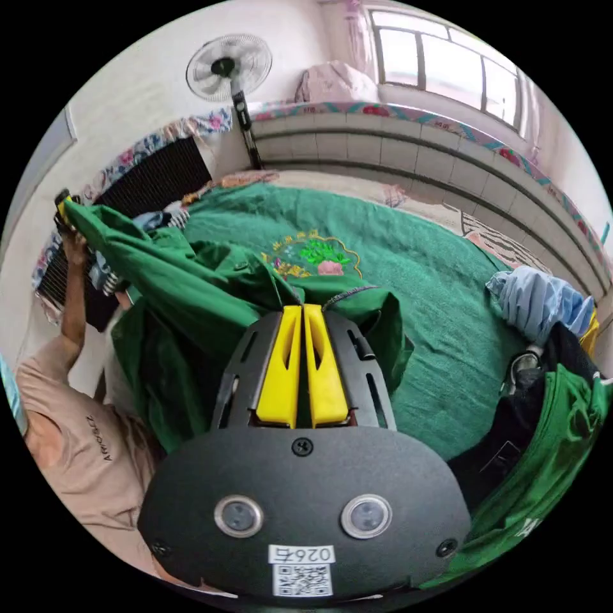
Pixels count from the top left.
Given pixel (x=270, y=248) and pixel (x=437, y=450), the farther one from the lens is pixel (x=270, y=248).
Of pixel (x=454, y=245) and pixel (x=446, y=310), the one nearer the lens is pixel (x=446, y=310).
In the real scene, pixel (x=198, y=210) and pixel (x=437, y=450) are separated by 130.8 cm, point to point.
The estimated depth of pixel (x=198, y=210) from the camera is 79.1 cm.
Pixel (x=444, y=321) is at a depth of 33.5 cm.
